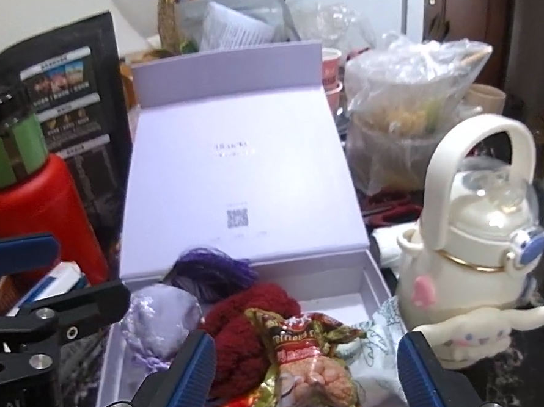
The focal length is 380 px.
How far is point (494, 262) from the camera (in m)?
0.21
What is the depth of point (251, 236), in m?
0.32
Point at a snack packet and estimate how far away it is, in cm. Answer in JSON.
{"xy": [312, 382], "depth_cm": 19.4}
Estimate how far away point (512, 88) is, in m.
3.06
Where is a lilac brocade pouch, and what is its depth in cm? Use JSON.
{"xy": [162, 318], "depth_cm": 24.7}
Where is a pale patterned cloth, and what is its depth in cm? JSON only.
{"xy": [382, 358], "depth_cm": 23.2}
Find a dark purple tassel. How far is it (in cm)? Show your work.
Position in the image: (211, 266)
Opposite edges: (179, 256), (240, 291)
Size in the image = sqrt((240 - 179)^2 + (291 - 256)^2) = 70 px
Real size: about 5.8 cm
Distance = focal length * real size / size in the image = 380 * 5.8 / 70 = 31.5 cm
